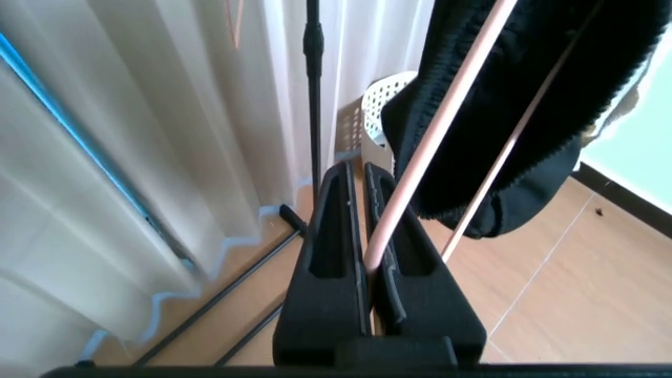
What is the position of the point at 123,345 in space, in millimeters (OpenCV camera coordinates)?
(-659, 490, 1075)

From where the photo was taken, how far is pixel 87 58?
1.931ft

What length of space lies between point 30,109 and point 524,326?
135.5 cm

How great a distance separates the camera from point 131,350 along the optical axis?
1.07 meters

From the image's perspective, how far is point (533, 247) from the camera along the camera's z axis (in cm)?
126.0

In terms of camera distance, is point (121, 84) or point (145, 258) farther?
point (145, 258)

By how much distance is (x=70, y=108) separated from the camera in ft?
1.99

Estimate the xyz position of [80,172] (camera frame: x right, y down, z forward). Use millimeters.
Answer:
(-509, -37, 689)

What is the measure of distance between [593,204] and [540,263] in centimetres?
39.9

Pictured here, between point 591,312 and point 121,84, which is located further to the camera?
point 591,312

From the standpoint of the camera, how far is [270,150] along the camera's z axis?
107.9 cm

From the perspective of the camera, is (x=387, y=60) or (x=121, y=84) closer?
(x=121, y=84)

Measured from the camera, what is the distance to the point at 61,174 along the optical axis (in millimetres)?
670

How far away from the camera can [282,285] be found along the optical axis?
1.19m

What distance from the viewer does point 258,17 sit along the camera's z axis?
0.74m

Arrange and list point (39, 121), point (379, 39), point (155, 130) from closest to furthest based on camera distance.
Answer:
point (39, 121) → point (155, 130) → point (379, 39)

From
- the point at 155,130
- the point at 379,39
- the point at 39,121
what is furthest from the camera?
the point at 379,39

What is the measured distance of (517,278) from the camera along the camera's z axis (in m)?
1.19

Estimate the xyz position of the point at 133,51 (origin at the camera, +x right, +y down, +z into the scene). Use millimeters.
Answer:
(-377, -264, 648)

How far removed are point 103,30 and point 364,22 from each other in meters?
0.64

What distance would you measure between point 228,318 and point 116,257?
15.68 inches

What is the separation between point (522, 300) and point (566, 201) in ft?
1.69

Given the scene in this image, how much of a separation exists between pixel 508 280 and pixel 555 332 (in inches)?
7.80
